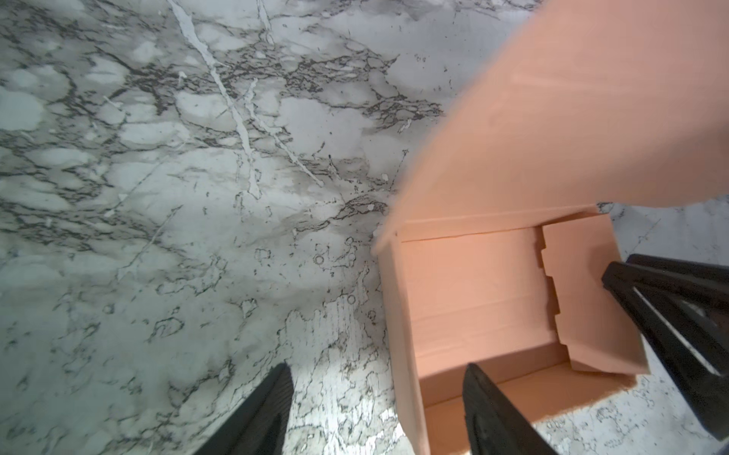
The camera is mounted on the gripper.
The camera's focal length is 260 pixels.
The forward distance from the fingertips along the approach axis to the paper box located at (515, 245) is 10.3 cm.
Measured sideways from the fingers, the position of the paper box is 10.6 cm right.
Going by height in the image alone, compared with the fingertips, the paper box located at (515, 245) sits higher.
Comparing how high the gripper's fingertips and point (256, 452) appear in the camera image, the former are higher.
